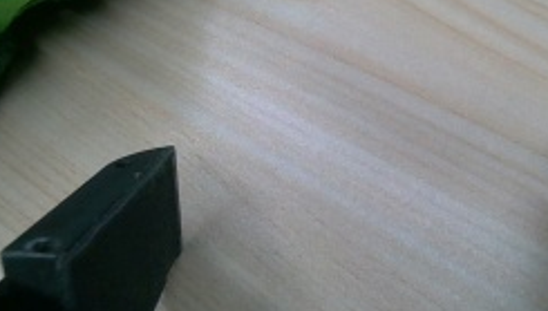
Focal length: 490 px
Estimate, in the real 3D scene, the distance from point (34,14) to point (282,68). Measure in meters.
0.073 meters
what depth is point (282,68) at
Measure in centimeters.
12.4 centimeters
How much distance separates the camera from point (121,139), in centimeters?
12.0 centimeters
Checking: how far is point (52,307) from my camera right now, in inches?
2.3 inches
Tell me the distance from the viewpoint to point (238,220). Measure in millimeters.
108 millimeters
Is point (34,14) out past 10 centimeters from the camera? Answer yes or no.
yes
